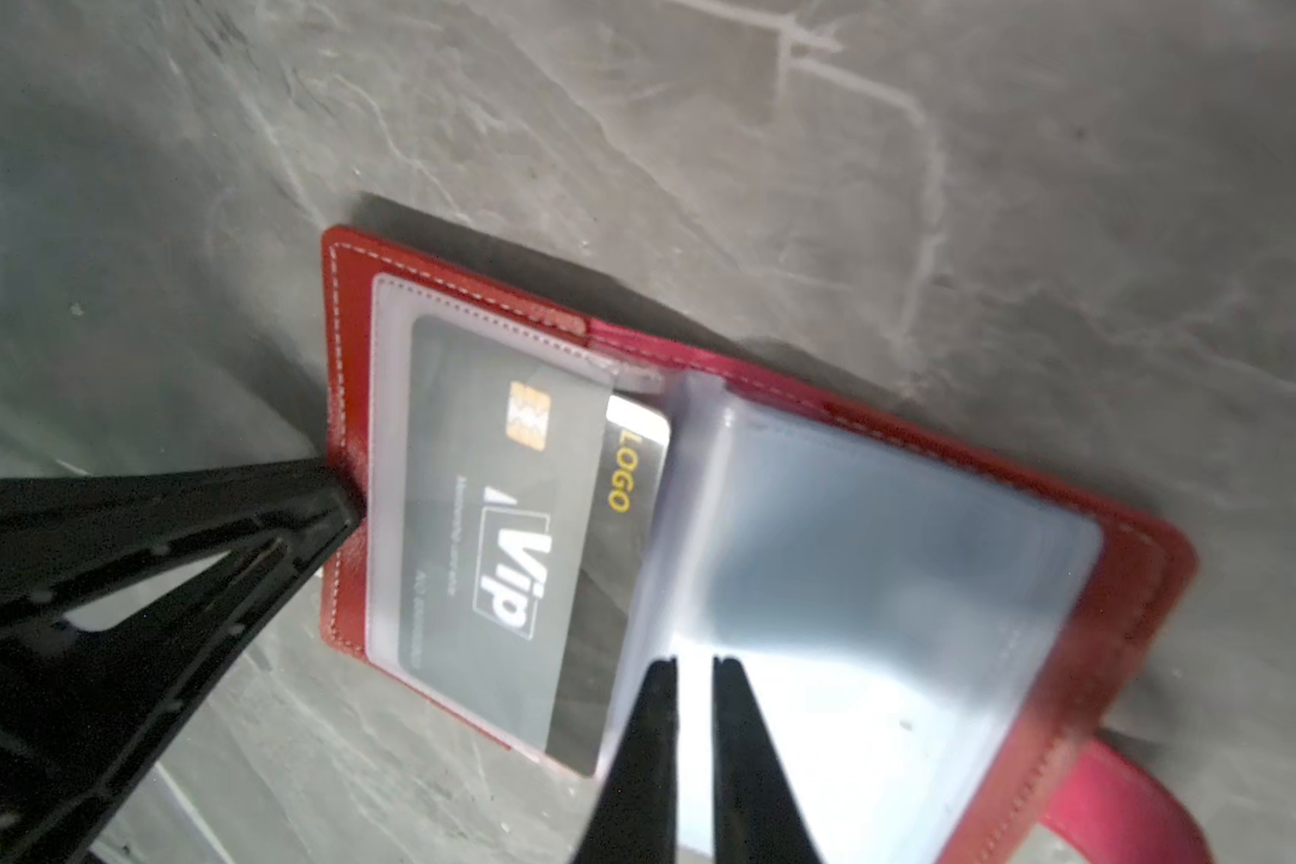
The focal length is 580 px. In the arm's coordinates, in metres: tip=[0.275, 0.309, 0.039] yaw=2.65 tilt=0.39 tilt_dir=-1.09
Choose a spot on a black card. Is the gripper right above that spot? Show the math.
Black card: pixel (507, 520)
Where the gripper would land: (710, 617)
Error right in the image ≈ -0.042 m
Error up in the image ≈ 0.014 m
Image right, in the arm's axes = (cos(yaw), sin(yaw)) = (cos(2.65), sin(2.65)) = (-0.882, 0.472)
Image up, in the arm's axes = (-sin(yaw), cos(yaw)) = (-0.472, -0.882)
Move = error right · image right + error up · image up = -0.042 · (-0.882, 0.472) + 0.014 · (-0.472, -0.882) = (0.030, -0.032) m
Target = tip + move = (0.275, 0.309) + (0.030, -0.032) = (0.305, 0.277) m
Length of the move = √(0.030² + (-0.032)²) = 0.044 m
Lined up (within 0.02 m)? 0.044 ≥ 0.02, so no
